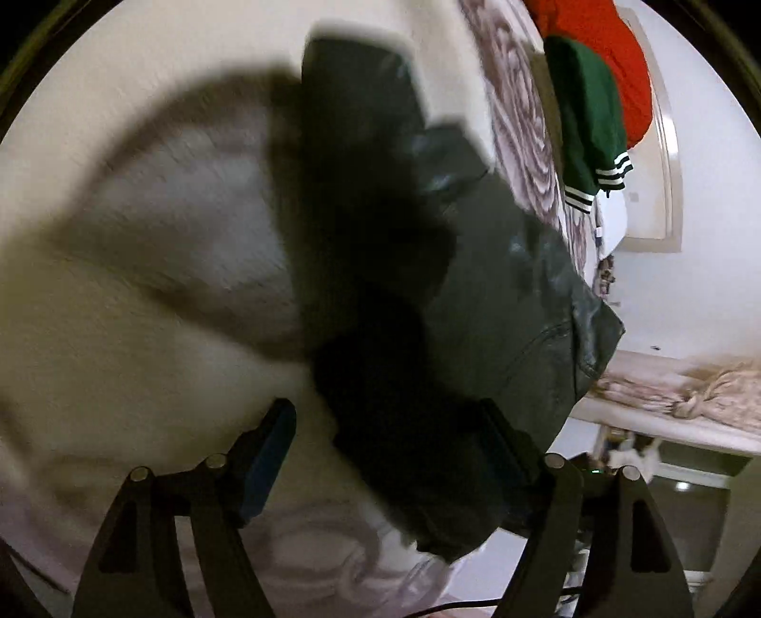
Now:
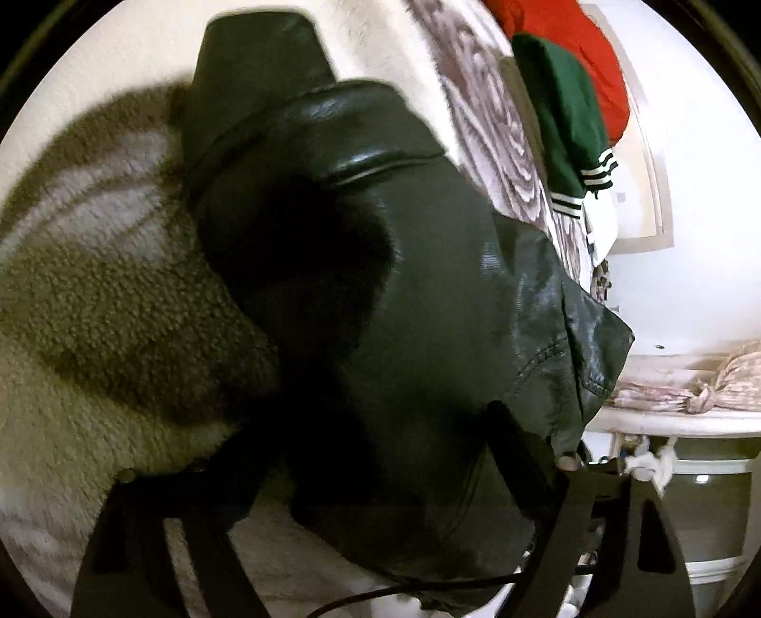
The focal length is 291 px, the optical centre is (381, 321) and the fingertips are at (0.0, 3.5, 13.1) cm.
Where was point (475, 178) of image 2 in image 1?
[501, 172]
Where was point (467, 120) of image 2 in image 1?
[499, 117]
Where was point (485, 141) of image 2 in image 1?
[512, 136]
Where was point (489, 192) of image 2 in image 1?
[511, 184]
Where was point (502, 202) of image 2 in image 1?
[521, 193]
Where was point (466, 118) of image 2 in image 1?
[498, 116]
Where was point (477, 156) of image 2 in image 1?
[504, 150]
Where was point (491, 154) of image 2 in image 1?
[516, 148]
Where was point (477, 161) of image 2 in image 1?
[504, 156]
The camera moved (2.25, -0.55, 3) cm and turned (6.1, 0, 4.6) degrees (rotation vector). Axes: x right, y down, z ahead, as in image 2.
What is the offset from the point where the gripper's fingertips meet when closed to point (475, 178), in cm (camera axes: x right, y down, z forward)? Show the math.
In image 1: (501, 172)
Lens distortion: too large to triangulate
Depth by eye ~ 19.6 cm
Right of the camera ~ 7.2 cm
Down from the camera ~ -10.9 cm
From the fingertips = (right, down, depth) - fingertips = (7.2, -10.9, 19.6) - (0.0, 3.5, 13.1) = (7.2, -14.4, 6.5) cm
Between the fingers? no
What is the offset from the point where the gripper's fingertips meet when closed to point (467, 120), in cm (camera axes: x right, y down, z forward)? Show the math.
In image 1: (499, 117)
Lens distortion: too large to triangulate
Depth by eye ~ 19.3 cm
Right of the camera ~ 7.2 cm
Down from the camera ~ -16.9 cm
From the fingertips = (right, down, depth) - fingertips = (7.2, -16.9, 19.3) - (0.0, 3.5, 13.1) = (7.2, -20.4, 6.2) cm
Between the fingers? no
